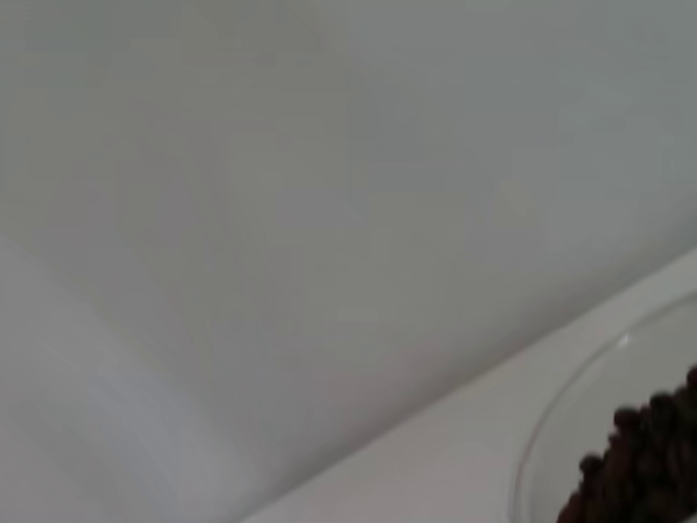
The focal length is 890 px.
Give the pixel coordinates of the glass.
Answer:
(591, 447)

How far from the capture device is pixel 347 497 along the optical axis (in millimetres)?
523

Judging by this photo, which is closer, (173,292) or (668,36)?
(668,36)

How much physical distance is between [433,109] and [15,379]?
1.303 feet

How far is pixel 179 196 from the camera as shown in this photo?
52.9 cm

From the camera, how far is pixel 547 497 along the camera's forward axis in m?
0.228

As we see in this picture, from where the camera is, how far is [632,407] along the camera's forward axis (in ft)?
0.781

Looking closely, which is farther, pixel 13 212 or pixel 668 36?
pixel 13 212

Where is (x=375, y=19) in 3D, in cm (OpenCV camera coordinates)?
(1.3, -11.5, 43.3)

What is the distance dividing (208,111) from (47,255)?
0.568ft

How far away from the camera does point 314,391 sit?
1.913ft

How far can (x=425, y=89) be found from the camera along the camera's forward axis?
0.445 meters

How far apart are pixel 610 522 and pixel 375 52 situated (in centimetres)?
28.8

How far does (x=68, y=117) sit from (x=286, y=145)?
132mm

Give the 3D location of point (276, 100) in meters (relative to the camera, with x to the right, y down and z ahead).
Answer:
(-0.038, -0.084, 0.474)

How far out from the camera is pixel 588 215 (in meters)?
0.455

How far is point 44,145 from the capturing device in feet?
1.766
